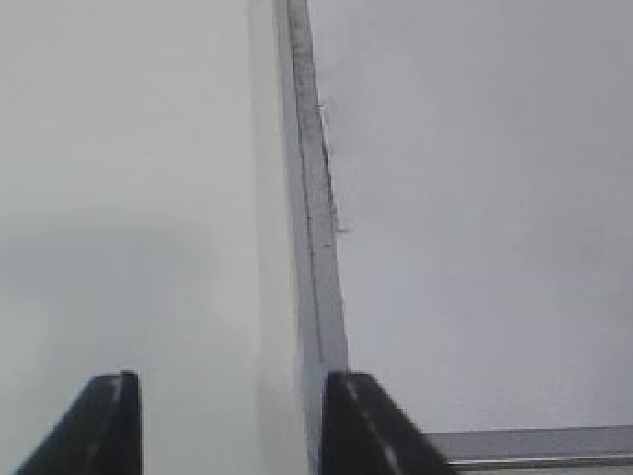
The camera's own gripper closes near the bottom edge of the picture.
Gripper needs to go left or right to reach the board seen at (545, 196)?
right
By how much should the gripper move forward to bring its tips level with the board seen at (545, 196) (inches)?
11.0
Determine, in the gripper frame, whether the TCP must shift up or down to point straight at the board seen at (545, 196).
down
